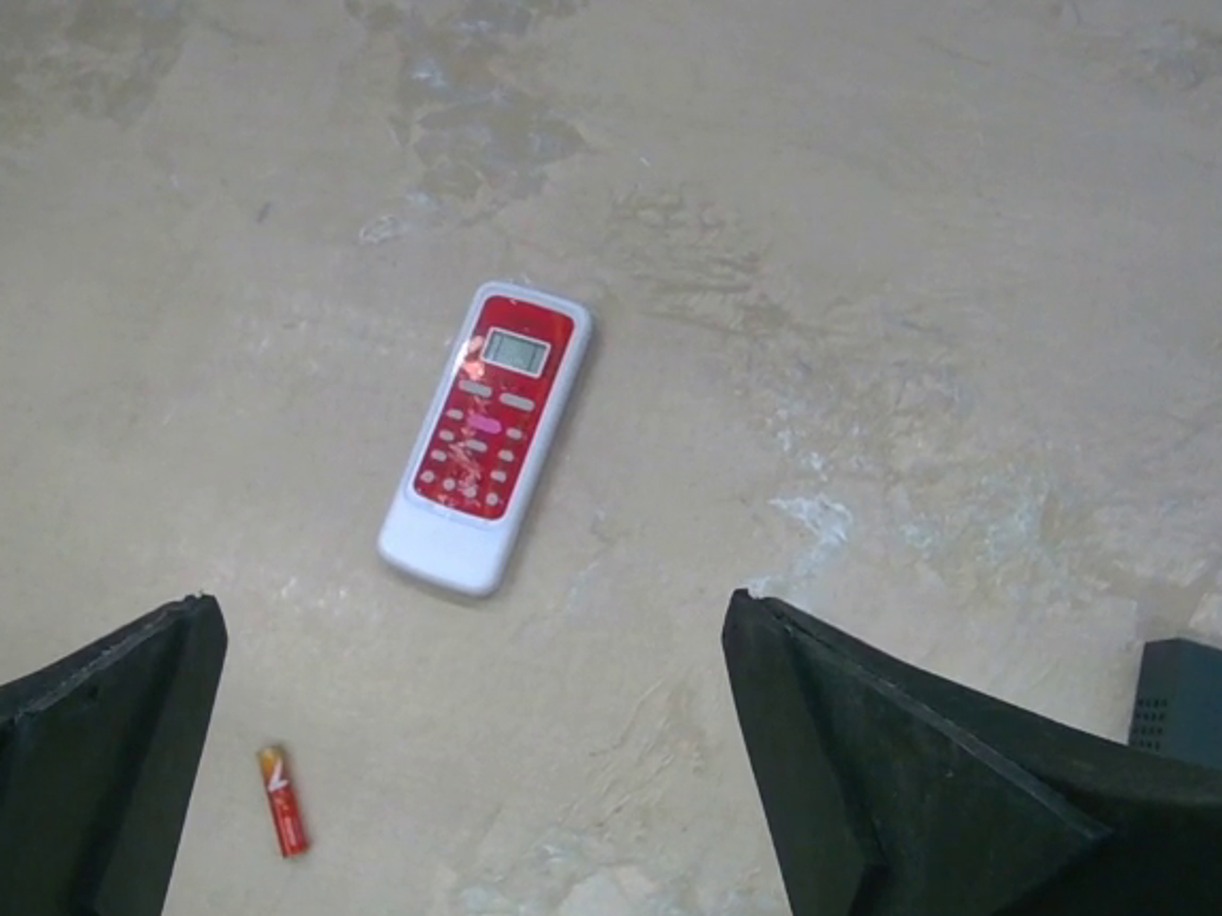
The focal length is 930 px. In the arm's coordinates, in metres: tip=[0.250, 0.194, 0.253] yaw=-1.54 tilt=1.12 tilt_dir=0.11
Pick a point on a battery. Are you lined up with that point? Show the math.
Battery: pixel (277, 776)
Spot straight below the gripper: (577, 673)
Error right in the picture ≈ -0.121 m
Error up in the picture ≈ -0.039 m
Picture right, in the arm's axes = (cos(yaw), sin(yaw)) = (cos(-1.54), sin(-1.54)) = (0.031, -1.000)
Picture up, in the arm's axes = (-sin(yaw), cos(yaw)) = (1.000, 0.031)
Move = error right × picture right + error up × picture up = -0.121 × (0.031, -1.000) + (-0.039) × (1.000, 0.031) = (-0.043, 0.120) m
Goal = tip + move = (0.250, 0.194) + (-0.043, 0.120) = (0.207, 0.314) m
Distance to move = √((-0.043)² + 0.120²) = 0.127 m
Lined up (within 0.02 m)? 0.127 ≥ 0.02, so no
